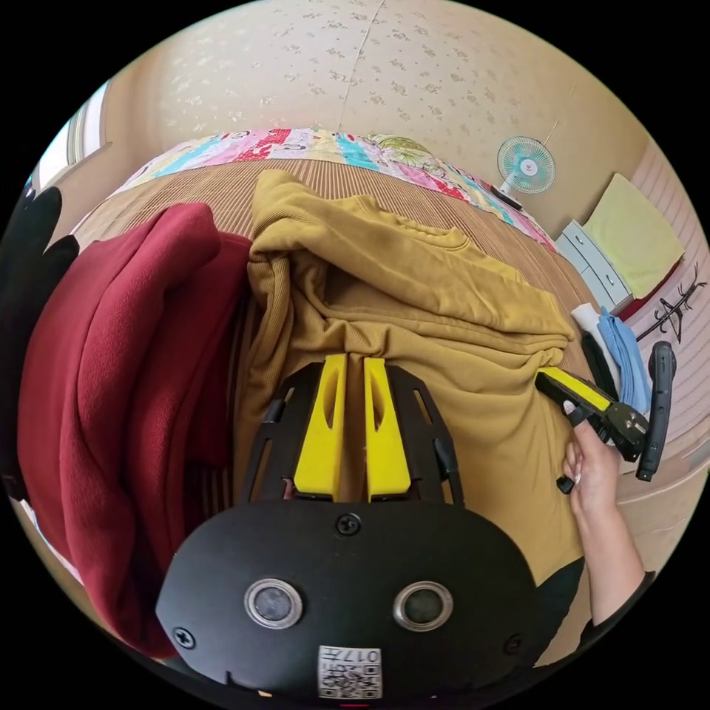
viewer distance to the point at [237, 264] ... 15.8 centimeters
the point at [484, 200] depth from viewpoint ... 76.8 centimeters
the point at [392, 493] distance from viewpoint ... 6.3 centimeters
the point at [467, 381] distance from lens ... 20.2 centimeters
